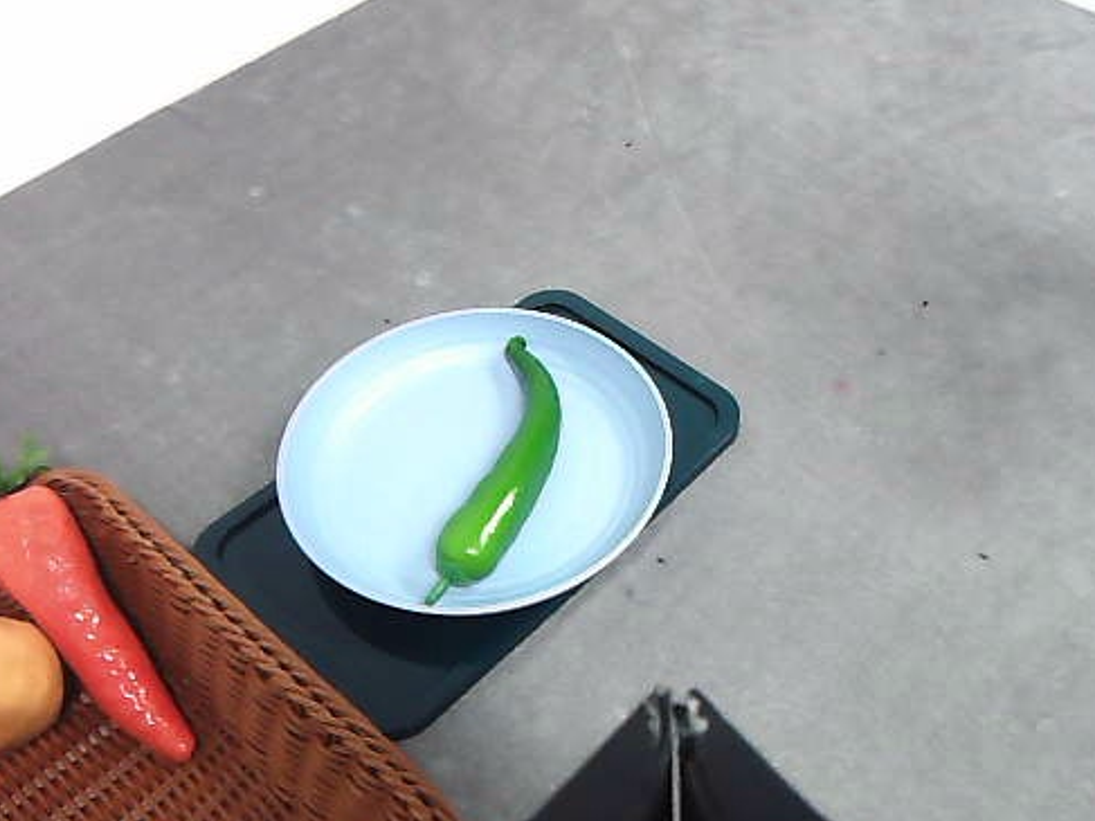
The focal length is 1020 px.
Question: Which object has less sideways clearance from the picture's left border, the green pepper at x=482, y=529 or the carrot? Return JSON.
Answer: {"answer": "the carrot"}

Question: Turn this photo 90° to the right: does the green pepper at x=482, y=529 end up above or below the carrot? Return JSON.
Answer: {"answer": "below"}

